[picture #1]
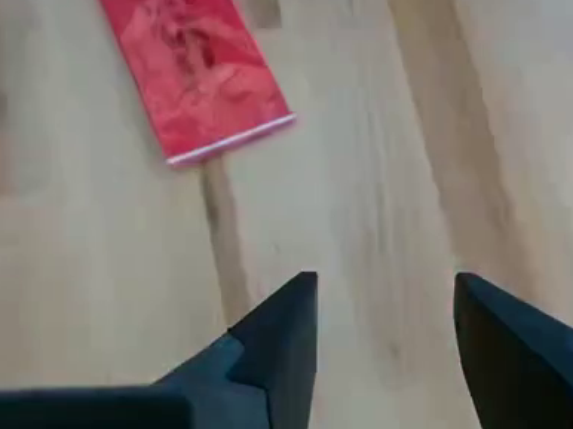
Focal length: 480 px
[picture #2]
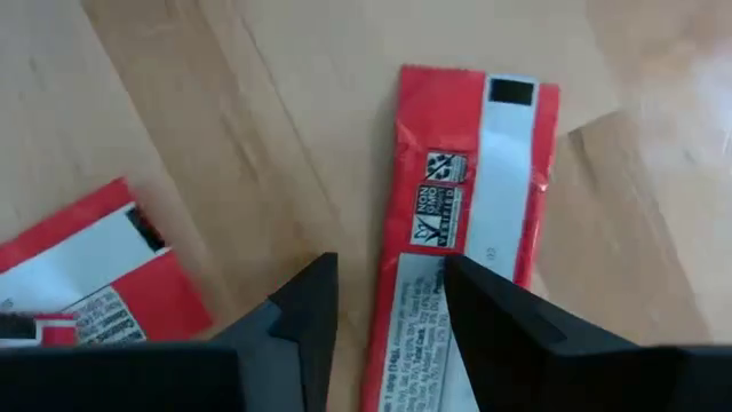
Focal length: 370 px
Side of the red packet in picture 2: right.
